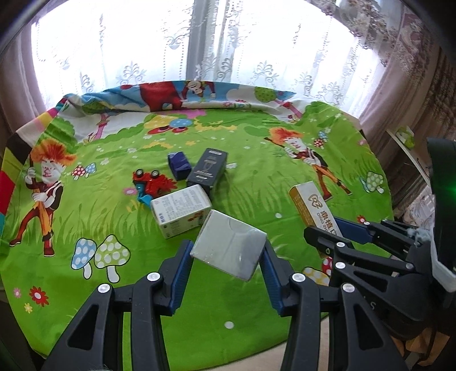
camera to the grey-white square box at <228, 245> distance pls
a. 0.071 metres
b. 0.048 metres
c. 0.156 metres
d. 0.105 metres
d.
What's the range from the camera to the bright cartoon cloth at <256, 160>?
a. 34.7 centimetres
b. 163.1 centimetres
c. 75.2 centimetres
a.
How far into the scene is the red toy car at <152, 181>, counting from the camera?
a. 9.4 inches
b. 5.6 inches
a.
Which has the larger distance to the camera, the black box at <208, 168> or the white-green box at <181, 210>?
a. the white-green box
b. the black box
b.
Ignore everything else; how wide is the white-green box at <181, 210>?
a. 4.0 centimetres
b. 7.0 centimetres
b.
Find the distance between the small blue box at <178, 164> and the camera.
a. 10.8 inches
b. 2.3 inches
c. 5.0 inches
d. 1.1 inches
a.
